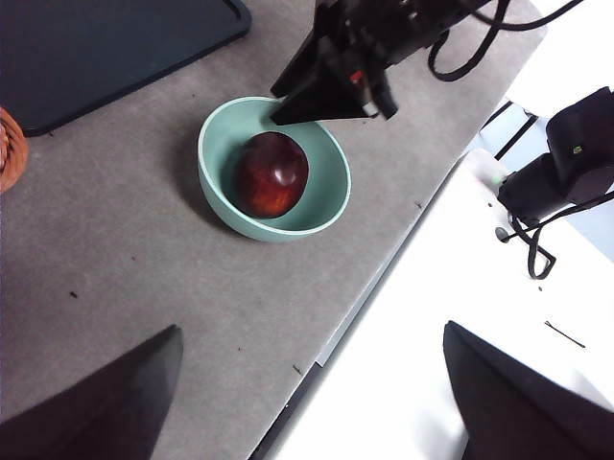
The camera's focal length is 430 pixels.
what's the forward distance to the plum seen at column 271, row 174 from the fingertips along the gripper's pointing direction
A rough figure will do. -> 20 cm
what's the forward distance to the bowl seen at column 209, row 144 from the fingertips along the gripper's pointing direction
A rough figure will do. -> 23 cm
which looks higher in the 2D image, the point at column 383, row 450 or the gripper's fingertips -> The gripper's fingertips
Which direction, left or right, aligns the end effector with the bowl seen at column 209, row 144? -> Left
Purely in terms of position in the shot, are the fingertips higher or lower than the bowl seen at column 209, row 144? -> Lower
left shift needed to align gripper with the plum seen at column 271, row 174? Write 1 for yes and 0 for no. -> 1
